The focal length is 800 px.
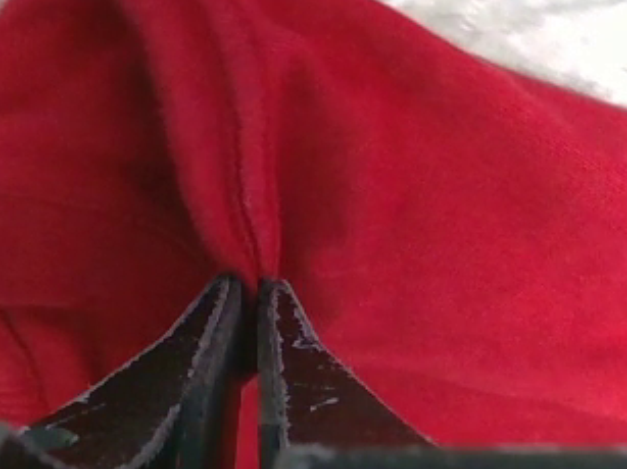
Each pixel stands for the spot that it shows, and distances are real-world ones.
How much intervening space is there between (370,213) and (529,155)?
1.42 inches

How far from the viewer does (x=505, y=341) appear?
191mm

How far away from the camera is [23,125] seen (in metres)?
0.128

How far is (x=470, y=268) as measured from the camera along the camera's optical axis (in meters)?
0.176

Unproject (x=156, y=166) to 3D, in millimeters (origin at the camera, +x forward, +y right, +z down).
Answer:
(140, -28, -12)

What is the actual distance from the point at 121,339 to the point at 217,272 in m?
0.024

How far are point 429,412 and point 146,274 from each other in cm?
8.8

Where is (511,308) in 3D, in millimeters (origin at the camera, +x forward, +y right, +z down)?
(187, 45, 17)

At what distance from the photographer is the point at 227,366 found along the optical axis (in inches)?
3.90

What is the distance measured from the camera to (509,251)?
17.8 cm

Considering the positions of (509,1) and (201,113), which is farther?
(509,1)

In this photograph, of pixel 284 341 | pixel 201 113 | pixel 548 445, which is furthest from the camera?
pixel 548 445

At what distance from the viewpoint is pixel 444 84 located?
15.0cm

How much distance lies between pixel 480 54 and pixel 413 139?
2.2 cm

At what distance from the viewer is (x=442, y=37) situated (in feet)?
0.496

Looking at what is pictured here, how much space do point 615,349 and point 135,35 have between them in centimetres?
14.7

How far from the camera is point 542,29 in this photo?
0.158m

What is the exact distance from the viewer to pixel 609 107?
0.567 ft

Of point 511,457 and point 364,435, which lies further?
point 364,435

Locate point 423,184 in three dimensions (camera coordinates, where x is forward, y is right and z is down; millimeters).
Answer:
(161, 22, -10)

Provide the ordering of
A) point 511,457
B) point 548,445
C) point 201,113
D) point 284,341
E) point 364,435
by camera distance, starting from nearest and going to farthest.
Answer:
point 511,457 < point 364,435 < point 284,341 < point 201,113 < point 548,445

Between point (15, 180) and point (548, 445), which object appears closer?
point (15, 180)

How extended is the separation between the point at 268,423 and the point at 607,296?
13.4 centimetres
